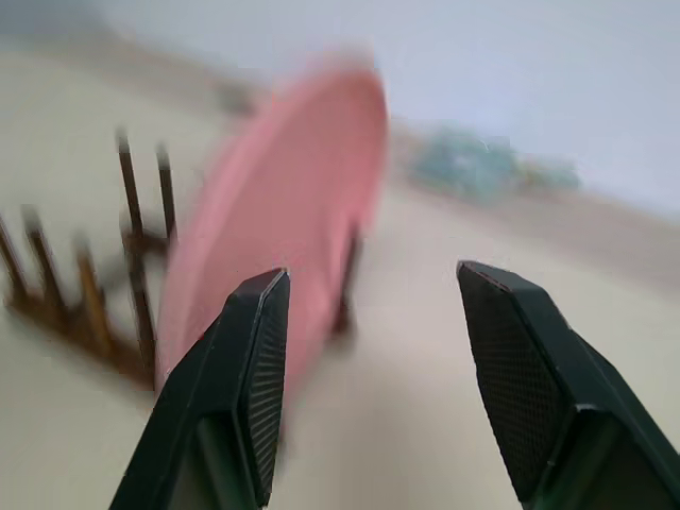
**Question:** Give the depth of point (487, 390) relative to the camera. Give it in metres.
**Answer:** Approx. 0.085 metres

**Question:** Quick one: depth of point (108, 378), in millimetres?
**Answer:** Approx. 258 millimetres

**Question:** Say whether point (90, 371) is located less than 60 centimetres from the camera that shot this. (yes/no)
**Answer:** Yes

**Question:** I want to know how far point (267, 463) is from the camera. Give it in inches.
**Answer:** Approx. 2.8 inches

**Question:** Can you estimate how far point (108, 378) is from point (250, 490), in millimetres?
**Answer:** Approx. 233 millimetres

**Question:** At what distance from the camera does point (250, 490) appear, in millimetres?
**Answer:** Approx. 67 millimetres

